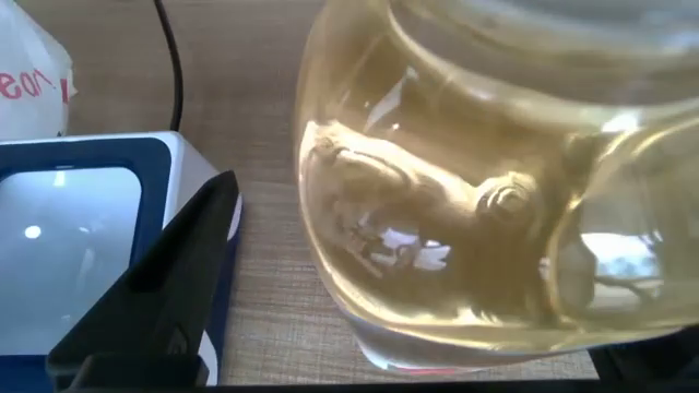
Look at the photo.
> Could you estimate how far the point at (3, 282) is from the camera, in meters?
approx. 0.119 m
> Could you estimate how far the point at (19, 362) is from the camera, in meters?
approx. 0.102 m
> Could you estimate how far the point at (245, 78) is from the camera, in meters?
approx. 0.227 m
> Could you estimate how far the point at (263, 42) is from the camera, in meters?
approx. 0.238 m
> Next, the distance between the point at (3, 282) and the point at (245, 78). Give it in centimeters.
approx. 15.9 cm
